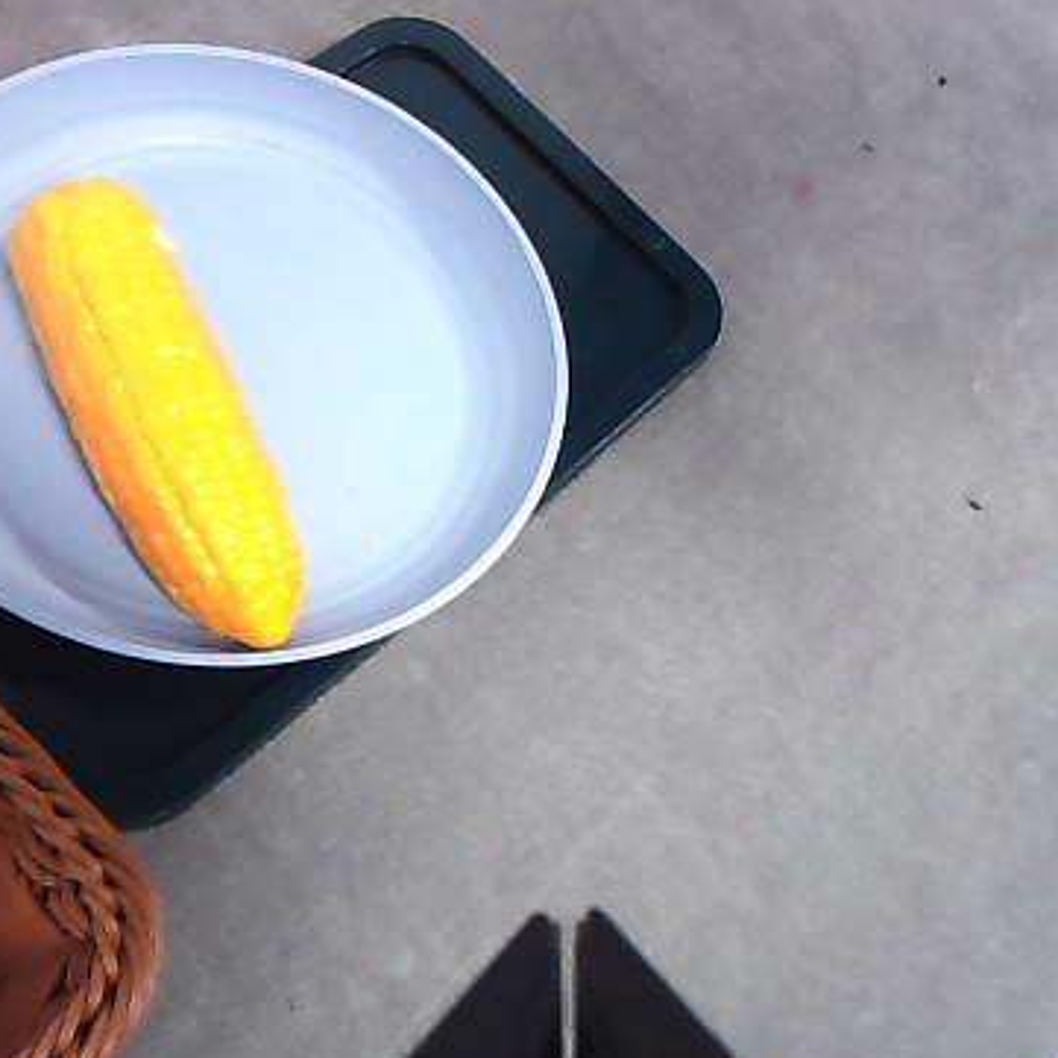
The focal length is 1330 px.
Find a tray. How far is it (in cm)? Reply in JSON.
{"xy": [148, 737], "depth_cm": 36.6}
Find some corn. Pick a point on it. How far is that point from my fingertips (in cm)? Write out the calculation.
Where the fingertips would meet: pixel (580, 948), depth ≈ 12.3 cm
Corn: pixel (168, 435), depth ≈ 35.8 cm
Forward = object depth - fingertip depth = 35.8 - 12.3 = 23.5 cm
Right of the fingertips ≈ -10.9 cm
Down from the fingertips ≈ -8.2 cm
Straight-line distance = √(forward² + right² + down²) = √(23.5² + (-10.9)² + (-8.2)²) = 27.2 cm
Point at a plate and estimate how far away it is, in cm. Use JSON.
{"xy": [367, 282], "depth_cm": 43.7}
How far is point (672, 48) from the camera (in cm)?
51.5
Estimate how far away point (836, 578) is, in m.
0.444
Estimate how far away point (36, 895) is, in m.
0.300
